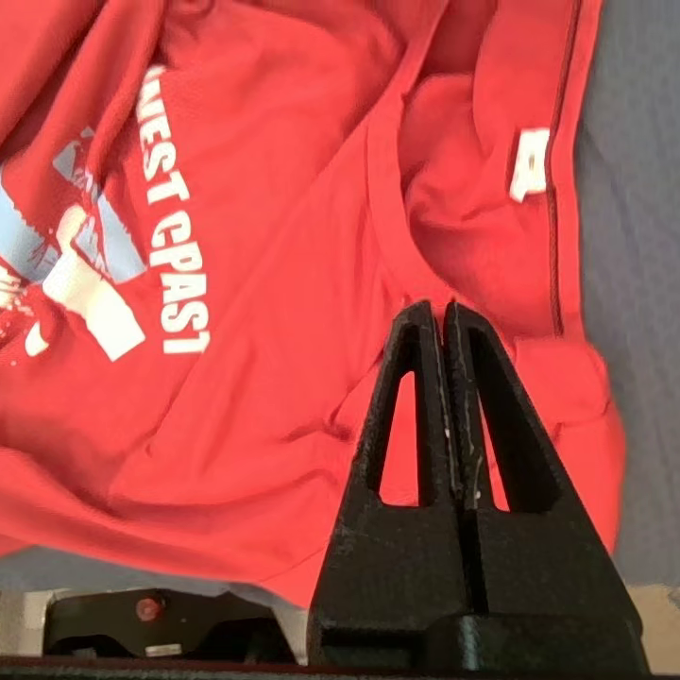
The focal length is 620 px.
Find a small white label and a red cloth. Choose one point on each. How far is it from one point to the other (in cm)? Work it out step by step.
Small white label: at (528, 182), depth ≈ 26.4 cm
Red cloth: at (226, 163), depth ≈ 27.6 cm
Gap across the image ≈ 13.4 cm
Depth gap = 27.6 − 26.4 = 1.2 cm
Distance = √(gap across the image² + depth gap²) = √(13.4² + 1.2²) = 13.5 cm
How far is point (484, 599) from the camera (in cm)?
7.2
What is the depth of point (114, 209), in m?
0.293
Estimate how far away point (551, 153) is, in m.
0.261
